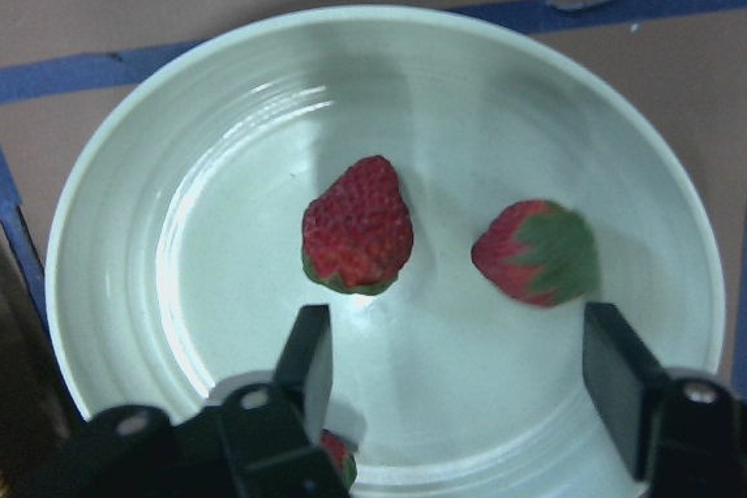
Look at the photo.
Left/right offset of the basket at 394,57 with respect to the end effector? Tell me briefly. I can't tell, because I don't see any basket.
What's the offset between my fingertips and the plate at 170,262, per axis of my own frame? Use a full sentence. Relative to the gripper's fingertips, the plate at 170,262 is positioned 0.090 metres left, 0.006 metres up and 0.034 metres forward.
